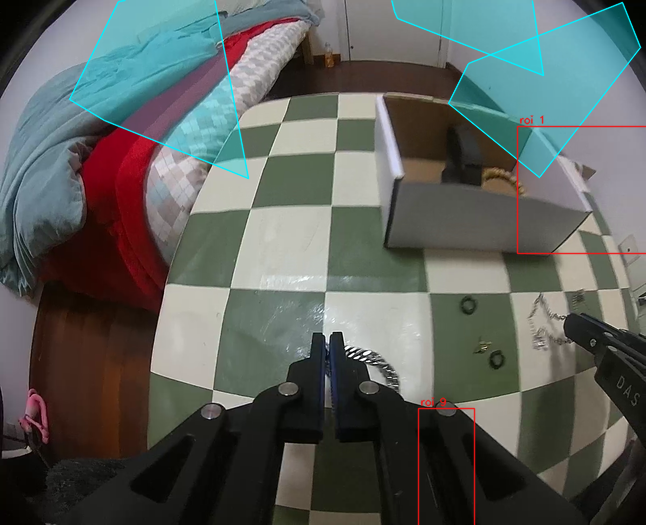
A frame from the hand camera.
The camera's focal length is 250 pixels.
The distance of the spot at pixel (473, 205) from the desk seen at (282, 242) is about 5.7 inches.
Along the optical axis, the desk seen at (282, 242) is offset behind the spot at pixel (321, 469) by 3.0 inches.
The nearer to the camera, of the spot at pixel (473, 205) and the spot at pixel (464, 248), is the spot at pixel (473, 205).
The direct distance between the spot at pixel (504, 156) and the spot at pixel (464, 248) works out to 5.6 inches.
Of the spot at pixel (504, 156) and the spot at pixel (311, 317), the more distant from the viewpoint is the spot at pixel (504, 156).
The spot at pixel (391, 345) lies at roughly 6.1 inches from the camera.
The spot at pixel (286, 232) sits 8.0 inches from the camera.
